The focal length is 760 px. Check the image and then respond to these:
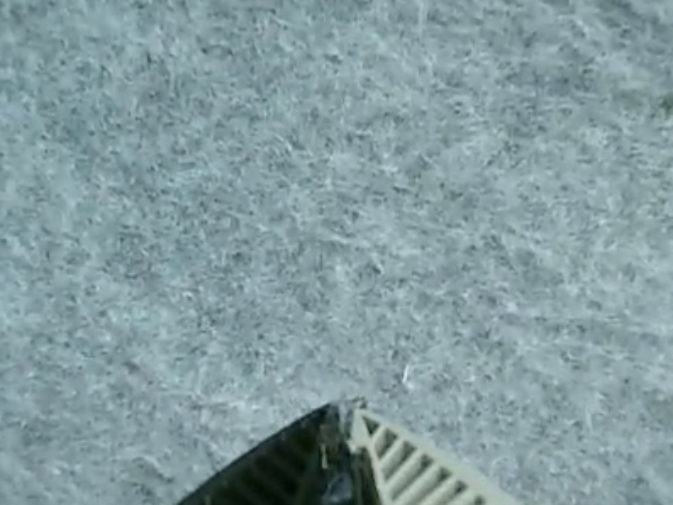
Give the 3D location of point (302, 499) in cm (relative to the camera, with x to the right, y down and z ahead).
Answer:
(-0.5, 3.5, 10.7)

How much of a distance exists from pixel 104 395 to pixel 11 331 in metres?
0.02

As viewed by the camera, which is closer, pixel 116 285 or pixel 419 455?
pixel 419 455

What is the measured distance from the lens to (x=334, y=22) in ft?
0.52

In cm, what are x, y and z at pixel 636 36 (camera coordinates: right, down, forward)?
(6.0, -4.3, 15.3)

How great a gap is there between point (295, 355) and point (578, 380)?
5.9 cm

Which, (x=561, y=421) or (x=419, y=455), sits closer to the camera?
(x=419, y=455)

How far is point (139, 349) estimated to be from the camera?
0.526 feet

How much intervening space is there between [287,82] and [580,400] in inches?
3.48

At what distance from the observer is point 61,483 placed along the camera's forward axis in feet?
0.53

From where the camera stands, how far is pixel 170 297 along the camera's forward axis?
6.29 inches

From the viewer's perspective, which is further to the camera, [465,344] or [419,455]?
[465,344]

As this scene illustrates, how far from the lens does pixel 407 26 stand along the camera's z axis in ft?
0.51

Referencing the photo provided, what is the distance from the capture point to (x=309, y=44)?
15.8 cm

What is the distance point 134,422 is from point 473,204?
0.274 ft

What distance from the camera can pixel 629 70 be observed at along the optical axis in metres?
0.15

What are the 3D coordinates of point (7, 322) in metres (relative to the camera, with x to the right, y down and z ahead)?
(-0.068, 0.015, 0.162)

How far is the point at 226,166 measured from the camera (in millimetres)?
159

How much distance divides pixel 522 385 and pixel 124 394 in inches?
3.26

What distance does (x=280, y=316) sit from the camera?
0.520 feet

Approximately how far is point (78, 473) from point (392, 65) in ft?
0.35
